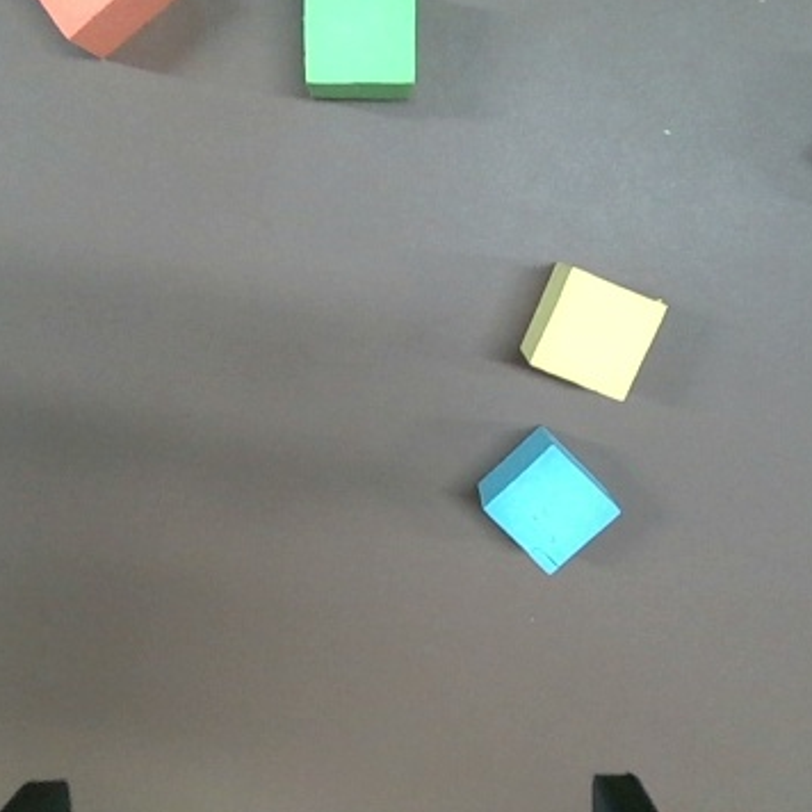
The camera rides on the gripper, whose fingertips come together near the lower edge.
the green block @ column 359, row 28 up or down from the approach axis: up
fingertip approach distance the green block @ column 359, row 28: 0.339m
